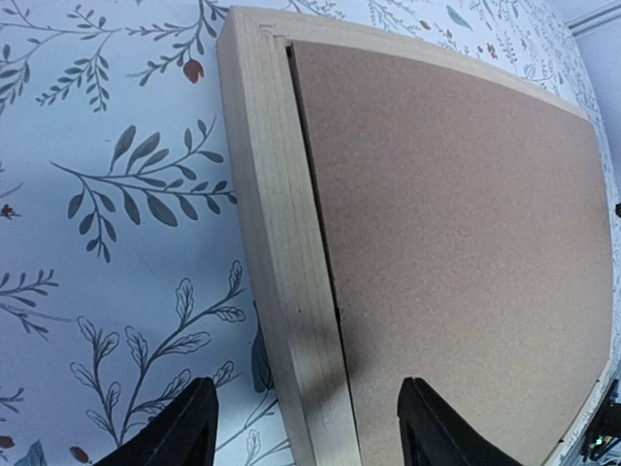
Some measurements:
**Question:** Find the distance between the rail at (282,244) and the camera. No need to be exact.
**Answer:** 11 cm.

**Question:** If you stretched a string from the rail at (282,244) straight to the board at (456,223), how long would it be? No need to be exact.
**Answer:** 9 cm.

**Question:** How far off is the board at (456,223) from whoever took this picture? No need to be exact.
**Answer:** 15 cm.

